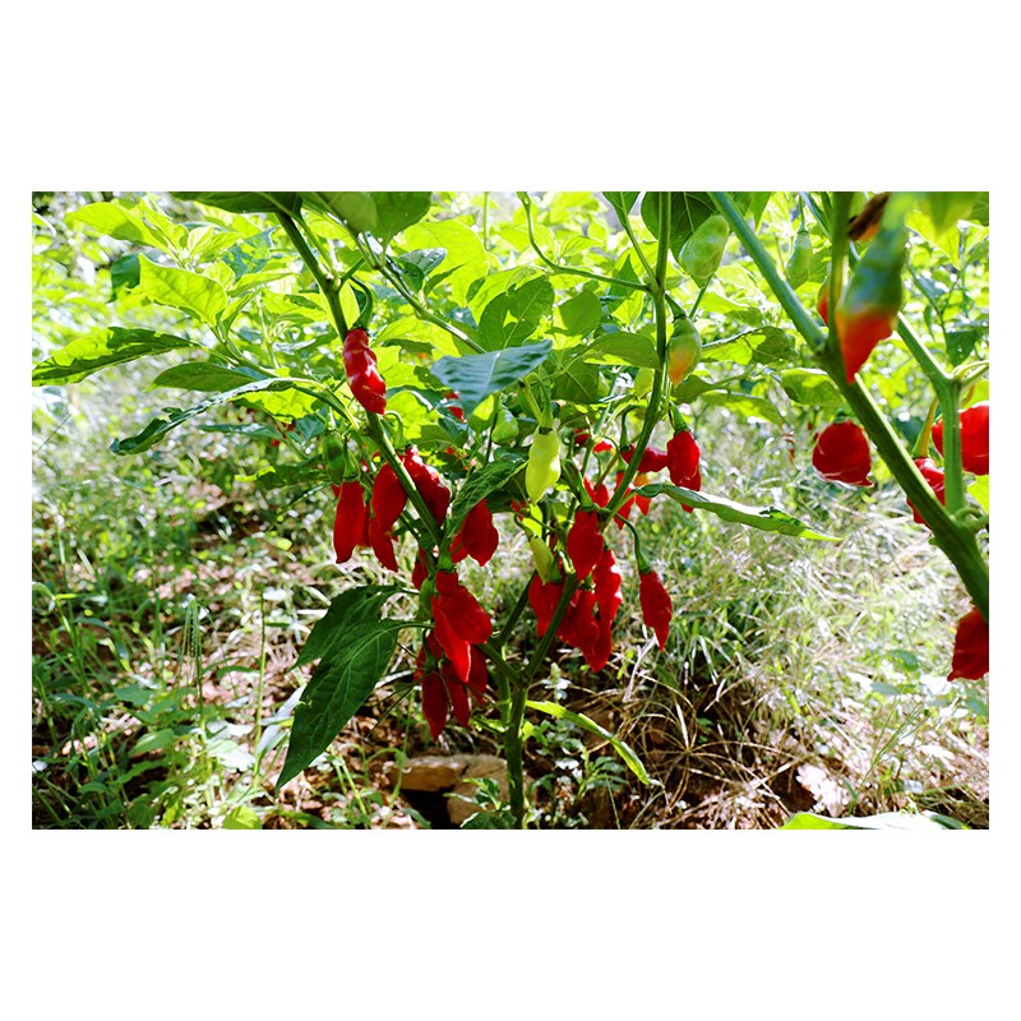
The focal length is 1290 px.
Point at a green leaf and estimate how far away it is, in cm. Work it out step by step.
Location: (189, 412)
Endpoints: (110, 448), (304, 382)
Size in the image = sqrt((304 - 110)^2 + (448 - 382)^2) = 205 px
Physical size: about 10.1 cm
Distance from the camera = focal length * physical size / size in the image = 1290 * 10.1 / 205 = 63.6 cm
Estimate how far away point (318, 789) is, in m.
1.085
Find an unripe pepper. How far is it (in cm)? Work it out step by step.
Location: (872, 300)
Endpoints: (848, 380), (895, 227)
Size in the image = sqrt((895 - 848)^2 + (380 - 227)^2) = 160 px
Physical size: about 5.6 cm
Distance from the camera = focal length * physical size / size in the image = 1290 * 5.6 / 160 = 45.1 cm
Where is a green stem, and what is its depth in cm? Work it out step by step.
Location: (871, 421)
Endpoints: (714, 192), (985, 617)
Size in the image = sqrt((985 - 714)^2 + (617 - 192)^2) = 504 px
Physical size: about 20.0 cm
Distance from the camera = focal length * physical size / size in the image = 1290 * 20.0 / 504 = 51.2 cm
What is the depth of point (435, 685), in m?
0.802
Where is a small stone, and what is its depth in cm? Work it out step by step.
Location: (432, 772)
Endpoints: (401, 779), (463, 766)
Size in the image = sqrt((463 - 401)^2 + (779 - 766)^2) = 63 px
Physical size: about 5.4 cm
Distance from the camera = focal length * physical size / size in the image = 1290 * 5.4 / 63 = 110.6 cm
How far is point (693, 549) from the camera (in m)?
1.284
